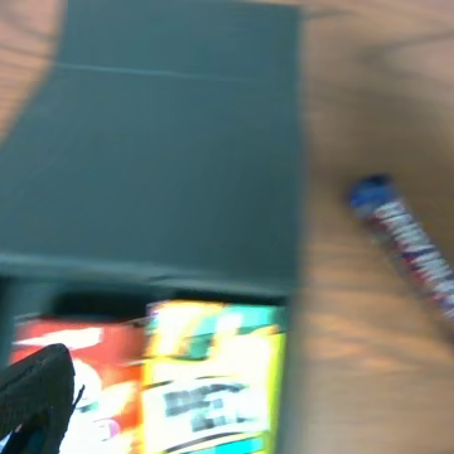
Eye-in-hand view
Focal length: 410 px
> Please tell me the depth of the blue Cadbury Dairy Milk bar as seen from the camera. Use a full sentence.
From where the picture was taken, the blue Cadbury Dairy Milk bar is about 286 millimeters away.
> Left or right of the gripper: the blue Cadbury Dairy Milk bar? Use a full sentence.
To bring the tool in line with the blue Cadbury Dairy Milk bar, nudge it right.
